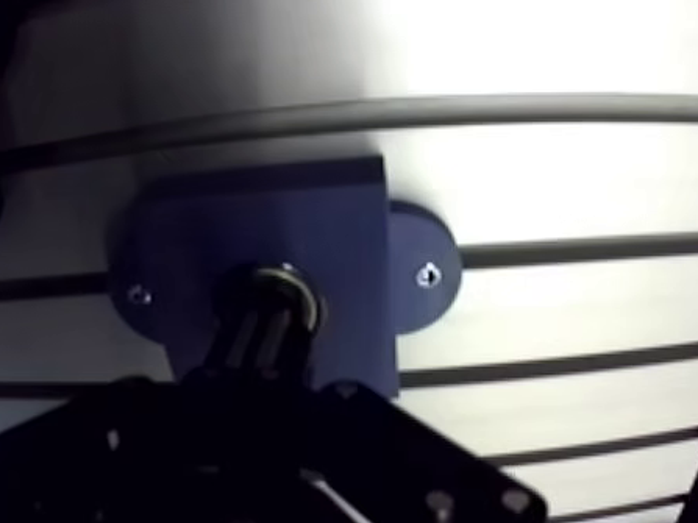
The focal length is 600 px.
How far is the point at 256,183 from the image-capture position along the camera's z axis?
0.556ft

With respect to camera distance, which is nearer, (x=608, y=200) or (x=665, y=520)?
(x=608, y=200)

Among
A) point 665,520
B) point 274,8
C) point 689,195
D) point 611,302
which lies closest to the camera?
point 274,8

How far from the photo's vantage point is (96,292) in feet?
0.683

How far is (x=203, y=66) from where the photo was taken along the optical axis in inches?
6.65

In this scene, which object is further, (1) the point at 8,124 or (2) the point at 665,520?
(2) the point at 665,520

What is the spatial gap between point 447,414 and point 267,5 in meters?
0.164

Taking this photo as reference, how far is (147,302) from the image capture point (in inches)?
7.73

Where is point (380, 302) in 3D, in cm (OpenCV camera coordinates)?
(0.9, 1.2, 17.6)

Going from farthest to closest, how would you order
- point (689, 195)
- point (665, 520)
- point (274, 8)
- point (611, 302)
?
1. point (665, 520)
2. point (611, 302)
3. point (689, 195)
4. point (274, 8)

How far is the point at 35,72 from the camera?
16.9cm

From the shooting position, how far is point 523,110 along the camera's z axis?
178mm

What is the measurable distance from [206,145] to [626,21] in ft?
0.445

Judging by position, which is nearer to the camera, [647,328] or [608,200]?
[608,200]

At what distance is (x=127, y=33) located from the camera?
16.4 centimetres

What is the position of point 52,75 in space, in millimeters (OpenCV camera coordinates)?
(-96, -60, 169)

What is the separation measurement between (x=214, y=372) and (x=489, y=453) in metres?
0.150

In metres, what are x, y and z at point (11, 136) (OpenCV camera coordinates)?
(-0.116, -0.043, 0.179)

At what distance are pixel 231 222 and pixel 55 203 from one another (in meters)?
0.075

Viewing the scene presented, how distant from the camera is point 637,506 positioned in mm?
264

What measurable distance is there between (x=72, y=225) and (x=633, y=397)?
0.749 feet

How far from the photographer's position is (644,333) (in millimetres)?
210

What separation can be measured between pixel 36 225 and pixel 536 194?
0.568ft
